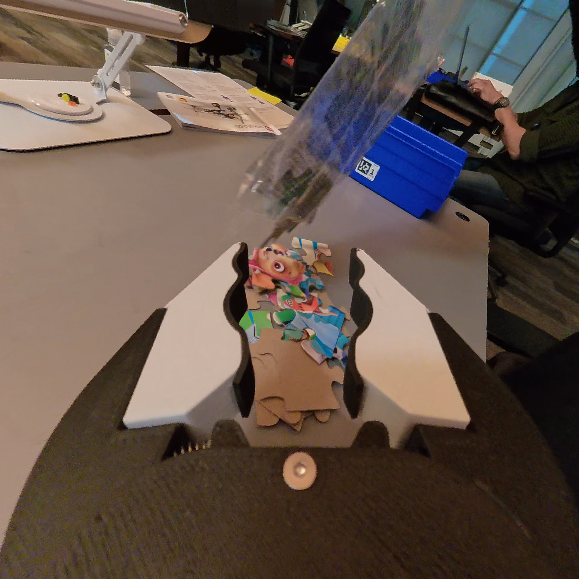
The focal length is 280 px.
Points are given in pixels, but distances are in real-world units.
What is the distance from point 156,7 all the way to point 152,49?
3.80 metres

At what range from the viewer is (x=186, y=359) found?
0.257 feet

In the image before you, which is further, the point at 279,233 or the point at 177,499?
the point at 279,233

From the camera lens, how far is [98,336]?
202 millimetres

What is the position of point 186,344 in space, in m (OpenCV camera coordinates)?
(-0.028, 0.015, 0.082)

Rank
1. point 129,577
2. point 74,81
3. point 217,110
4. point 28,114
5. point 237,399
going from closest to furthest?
1. point 129,577
2. point 237,399
3. point 28,114
4. point 74,81
5. point 217,110

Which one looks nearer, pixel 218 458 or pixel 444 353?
pixel 218 458

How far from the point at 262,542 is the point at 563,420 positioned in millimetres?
309

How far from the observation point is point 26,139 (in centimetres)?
31.2

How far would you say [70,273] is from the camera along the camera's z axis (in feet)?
0.75

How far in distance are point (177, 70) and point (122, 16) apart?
434 mm

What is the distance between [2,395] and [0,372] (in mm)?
15

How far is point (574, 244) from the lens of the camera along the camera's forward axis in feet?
10.74

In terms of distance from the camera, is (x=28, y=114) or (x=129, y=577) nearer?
(x=129, y=577)

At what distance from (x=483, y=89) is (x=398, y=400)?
1.84m

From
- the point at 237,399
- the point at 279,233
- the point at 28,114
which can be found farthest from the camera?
the point at 28,114

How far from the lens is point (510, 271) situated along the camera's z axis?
2152 millimetres

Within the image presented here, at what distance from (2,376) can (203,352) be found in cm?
16.9

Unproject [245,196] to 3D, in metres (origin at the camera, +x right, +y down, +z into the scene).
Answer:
(-0.057, -0.124, 0.376)

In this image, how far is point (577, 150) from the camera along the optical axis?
112.7 cm

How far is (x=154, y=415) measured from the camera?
0.07 m

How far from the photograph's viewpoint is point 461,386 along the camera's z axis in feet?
0.22

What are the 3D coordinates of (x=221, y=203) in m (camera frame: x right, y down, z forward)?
(-0.081, -0.106, 0.350)
